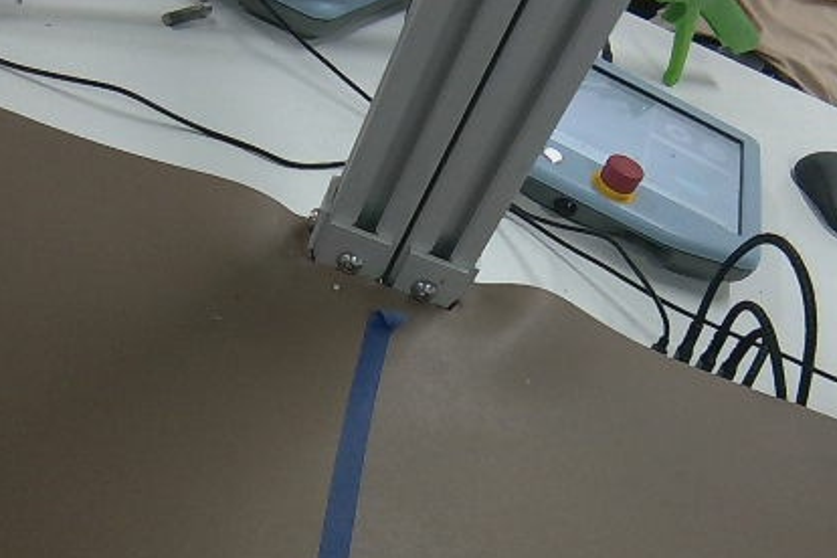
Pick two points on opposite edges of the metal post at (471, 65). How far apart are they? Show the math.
True size ≈ 6.3 cm
Edges: (402, 26), (560, 116)
Size in the image = √((560 − 402)² + (116 − 26)²) = 182 px
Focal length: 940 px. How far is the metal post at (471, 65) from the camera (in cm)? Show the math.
Depth = focal length × true size ÷ size in the image = 940 × 6.3 ÷ 182 = 32.5 cm
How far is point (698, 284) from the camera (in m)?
0.704
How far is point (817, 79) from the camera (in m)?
1.298
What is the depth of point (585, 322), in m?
0.429
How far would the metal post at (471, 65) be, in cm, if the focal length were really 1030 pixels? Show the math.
Depth = focal length × true size ÷ size in the image = 1030 × 6.3 ÷ 182 = 35.7 cm
